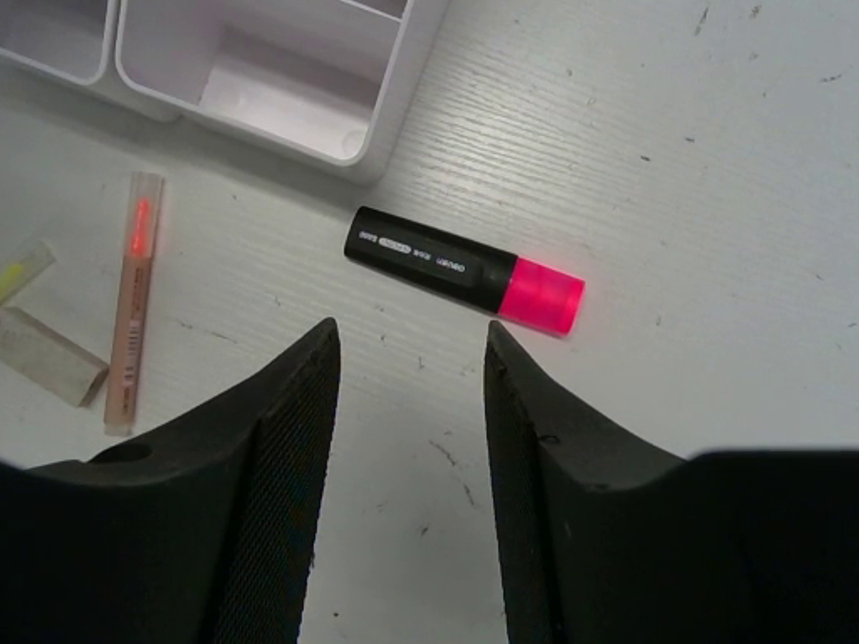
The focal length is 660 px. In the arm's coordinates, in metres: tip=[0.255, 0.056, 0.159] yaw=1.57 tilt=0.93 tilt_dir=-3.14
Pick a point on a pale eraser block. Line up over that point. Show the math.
Pale eraser block: pixel (19, 339)
Where the gripper would land: (429, 312)
Error right in the picture: about -0.183 m
Error up in the picture: about -0.013 m
Picture right, in the arm's axes = (cos(yaw), sin(yaw)) = (cos(1.57), sin(1.57)) = (0.001, 1.000)
Picture up, in the arm's axes = (-sin(yaw), cos(yaw)) = (-1.000, 0.001)
Move = error right * picture right + error up * picture up = -0.183 * (0.001, 1.000) + (-0.013) * (-1.000, 0.001) = (0.013, -0.183) m
Goal = tip + move = (0.255, 0.056) + (0.013, -0.183) = (0.268, -0.127) m
Length of the move = sqrt(0.013^2 + (-0.183)^2) = 0.183 m
Lined up to begin with (within 0.02 m)? 0.183 >= 0.02, so no
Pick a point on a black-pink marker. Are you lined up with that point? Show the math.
Black-pink marker: pixel (495, 280)
Where the gripper would land: (429, 312)
Error right in the picture: about 0.028 m
Error up in the picture: about 0.014 m
Picture right, in the arm's axes = (cos(yaw), sin(yaw)) = (cos(1.57), sin(1.57)) = (0.001, 1.000)
Picture up, in the arm's axes = (-sin(yaw), cos(yaw)) = (-1.000, 0.001)
Move = error right * picture right + error up * picture up = 0.028 * (0.001, 1.000) + 0.014 * (-1.000, 0.001) = (-0.014, 0.028) m
Goal = tip + move = (0.255, 0.056) + (-0.014, 0.028) = (0.241, 0.084) m
Length of the move = sqrt((-0.014)^2 + 0.028^2) = 0.031 m
Lined up (within 0.02 m)? 0.031 >= 0.02, so no
